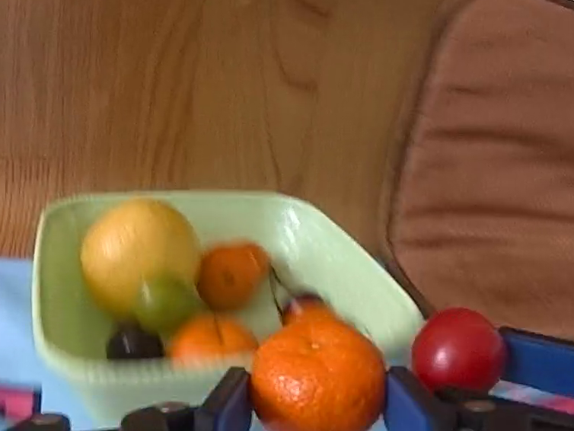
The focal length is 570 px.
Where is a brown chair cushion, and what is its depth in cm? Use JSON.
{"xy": [548, 167], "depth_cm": 45.5}
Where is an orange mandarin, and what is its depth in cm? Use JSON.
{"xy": [317, 381], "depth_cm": 14.1}
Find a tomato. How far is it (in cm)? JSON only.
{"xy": [457, 349], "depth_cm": 16.4}
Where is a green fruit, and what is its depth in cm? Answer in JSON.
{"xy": [163, 303], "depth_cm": 24.7}
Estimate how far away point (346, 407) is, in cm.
14.1
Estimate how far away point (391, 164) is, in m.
0.429
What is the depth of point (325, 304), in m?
0.314
